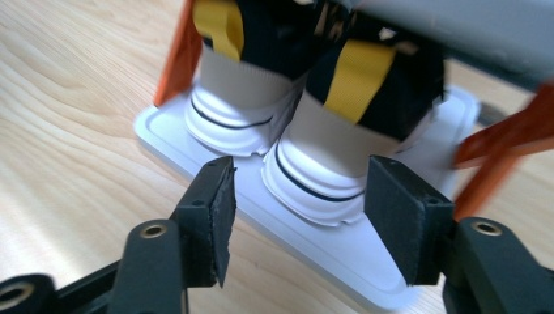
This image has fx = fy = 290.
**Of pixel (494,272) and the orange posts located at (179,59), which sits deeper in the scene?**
the orange posts located at (179,59)

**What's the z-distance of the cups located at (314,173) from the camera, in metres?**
0.175 meters

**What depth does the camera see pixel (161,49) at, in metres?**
0.315 meters

